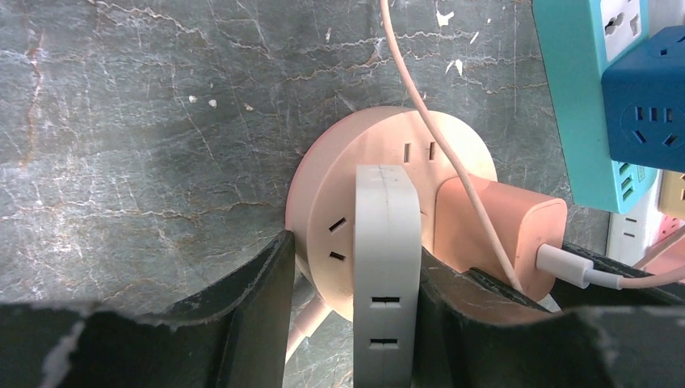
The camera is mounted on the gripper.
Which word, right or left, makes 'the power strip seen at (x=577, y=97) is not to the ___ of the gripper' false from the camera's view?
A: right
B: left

A

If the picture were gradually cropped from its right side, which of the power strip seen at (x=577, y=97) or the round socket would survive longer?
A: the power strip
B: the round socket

B

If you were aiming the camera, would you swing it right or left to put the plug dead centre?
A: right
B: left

A

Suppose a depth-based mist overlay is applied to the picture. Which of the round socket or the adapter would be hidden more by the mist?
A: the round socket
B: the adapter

A

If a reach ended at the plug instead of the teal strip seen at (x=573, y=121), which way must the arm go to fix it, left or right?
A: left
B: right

B

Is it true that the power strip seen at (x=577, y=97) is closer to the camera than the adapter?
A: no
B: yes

A

